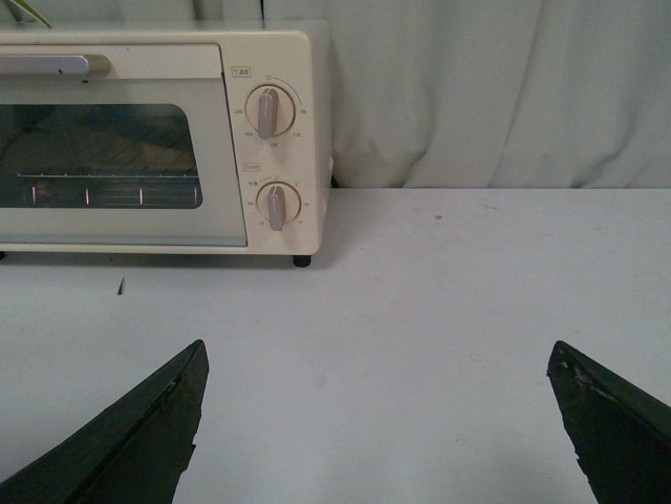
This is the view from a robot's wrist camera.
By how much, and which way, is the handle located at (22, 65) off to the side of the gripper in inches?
Left by 8.4 inches
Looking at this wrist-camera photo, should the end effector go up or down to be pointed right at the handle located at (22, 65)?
Up
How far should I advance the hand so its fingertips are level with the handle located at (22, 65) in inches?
8.7 inches
